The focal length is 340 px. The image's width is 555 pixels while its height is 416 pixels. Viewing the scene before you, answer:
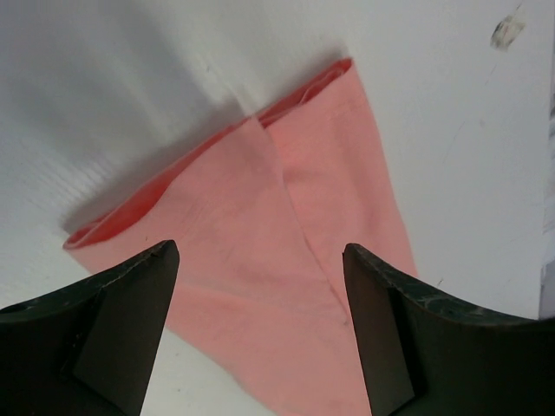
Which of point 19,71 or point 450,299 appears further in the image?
point 19,71

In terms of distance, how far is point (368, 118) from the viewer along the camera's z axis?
0.22 metres

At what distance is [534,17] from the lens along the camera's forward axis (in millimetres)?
260

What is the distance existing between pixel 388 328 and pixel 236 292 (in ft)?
0.57

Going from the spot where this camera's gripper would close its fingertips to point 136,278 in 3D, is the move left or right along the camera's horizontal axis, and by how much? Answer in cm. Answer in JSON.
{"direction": "left", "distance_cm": 3.7}

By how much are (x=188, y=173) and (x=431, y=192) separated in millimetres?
229

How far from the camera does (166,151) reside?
0.19 meters

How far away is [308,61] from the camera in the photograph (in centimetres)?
19.9

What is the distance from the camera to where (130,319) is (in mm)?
104

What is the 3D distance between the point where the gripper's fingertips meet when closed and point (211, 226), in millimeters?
68

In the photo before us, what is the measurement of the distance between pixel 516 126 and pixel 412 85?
0.502 ft

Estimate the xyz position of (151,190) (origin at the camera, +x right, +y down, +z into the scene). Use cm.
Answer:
(-6.5, -1.2, 18.5)

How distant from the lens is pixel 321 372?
374mm

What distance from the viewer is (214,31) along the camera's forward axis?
17.0 centimetres

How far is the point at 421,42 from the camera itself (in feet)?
0.74

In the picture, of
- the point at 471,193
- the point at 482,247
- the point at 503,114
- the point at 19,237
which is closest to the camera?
the point at 19,237

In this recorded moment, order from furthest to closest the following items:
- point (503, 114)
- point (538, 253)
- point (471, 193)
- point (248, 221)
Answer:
point (538, 253)
point (471, 193)
point (503, 114)
point (248, 221)

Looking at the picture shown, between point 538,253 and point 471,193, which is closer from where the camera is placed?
point 471,193

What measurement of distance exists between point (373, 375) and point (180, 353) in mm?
207

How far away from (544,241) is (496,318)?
54.8 centimetres

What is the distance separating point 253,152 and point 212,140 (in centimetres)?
2.5

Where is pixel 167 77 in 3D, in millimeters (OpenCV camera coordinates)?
(-52, -68, 171)

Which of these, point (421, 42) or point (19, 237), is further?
point (421, 42)

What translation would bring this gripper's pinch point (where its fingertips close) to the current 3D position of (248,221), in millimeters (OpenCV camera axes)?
(-10, -10, 76)

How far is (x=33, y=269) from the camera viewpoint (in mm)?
190

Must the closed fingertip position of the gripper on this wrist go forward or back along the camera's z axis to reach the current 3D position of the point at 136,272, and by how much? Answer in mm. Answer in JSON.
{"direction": "back", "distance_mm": 41}

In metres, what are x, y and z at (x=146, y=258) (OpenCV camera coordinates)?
(-0.044, 0.017, 0.119)
